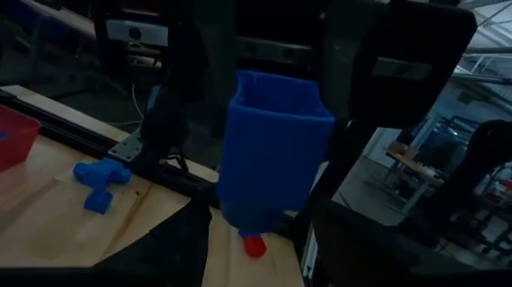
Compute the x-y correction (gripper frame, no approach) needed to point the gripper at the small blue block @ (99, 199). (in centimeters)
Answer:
23.0 cm left, then 15.4 cm down
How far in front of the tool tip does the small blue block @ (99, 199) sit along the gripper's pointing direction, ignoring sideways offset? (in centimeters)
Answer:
about 30.5 cm
